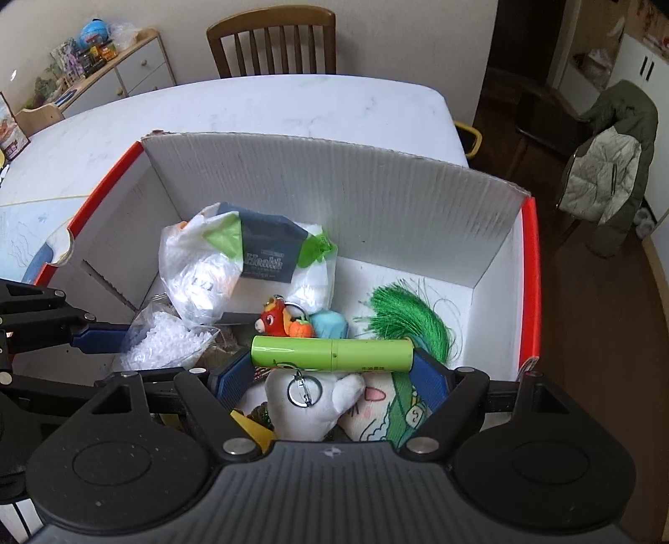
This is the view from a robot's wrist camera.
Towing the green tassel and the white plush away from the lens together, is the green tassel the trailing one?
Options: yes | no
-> no
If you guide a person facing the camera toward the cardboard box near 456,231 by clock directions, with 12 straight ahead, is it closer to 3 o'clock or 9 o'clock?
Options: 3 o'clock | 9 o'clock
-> 9 o'clock
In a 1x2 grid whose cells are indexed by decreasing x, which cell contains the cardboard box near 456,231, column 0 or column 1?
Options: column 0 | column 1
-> column 0
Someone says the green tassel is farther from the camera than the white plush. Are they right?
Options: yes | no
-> yes
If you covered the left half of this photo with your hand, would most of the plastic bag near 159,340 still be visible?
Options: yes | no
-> no
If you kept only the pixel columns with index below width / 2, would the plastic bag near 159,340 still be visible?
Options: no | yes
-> yes
